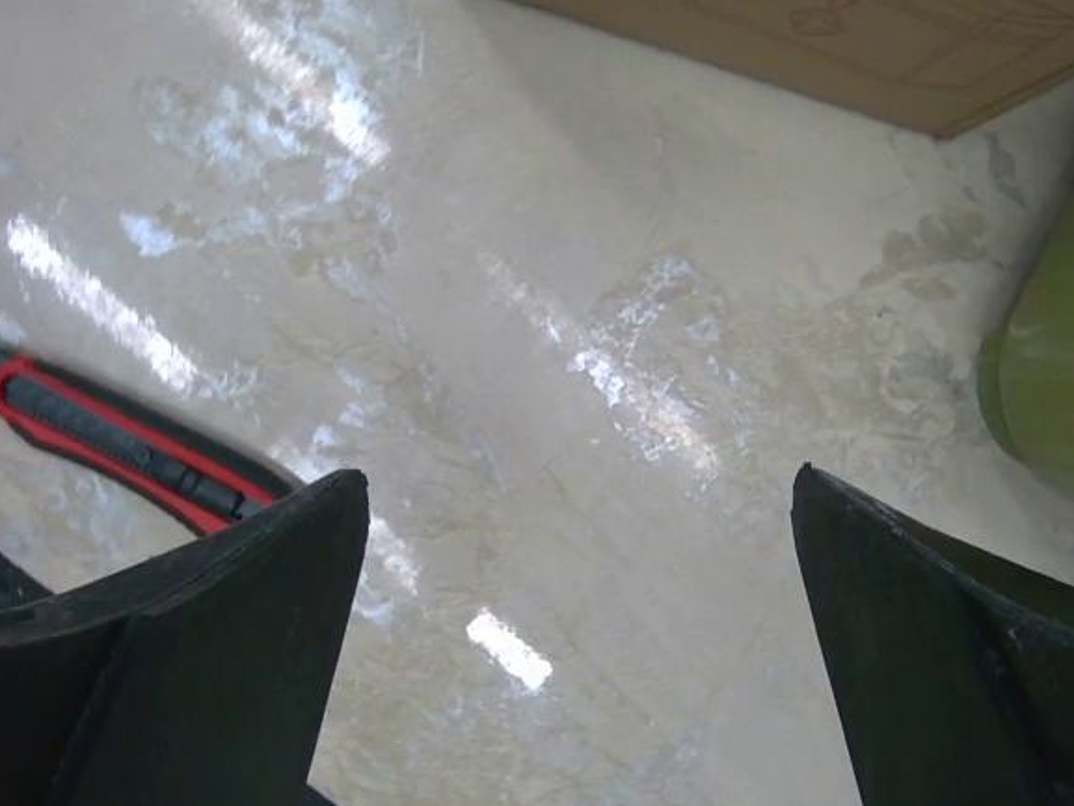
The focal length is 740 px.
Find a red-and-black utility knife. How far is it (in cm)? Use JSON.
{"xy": [75, 419], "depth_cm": 29.2}
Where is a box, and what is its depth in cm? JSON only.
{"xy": [927, 34], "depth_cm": 27.4}
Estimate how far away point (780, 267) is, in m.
0.35
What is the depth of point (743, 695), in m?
0.36
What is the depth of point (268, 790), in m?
0.10
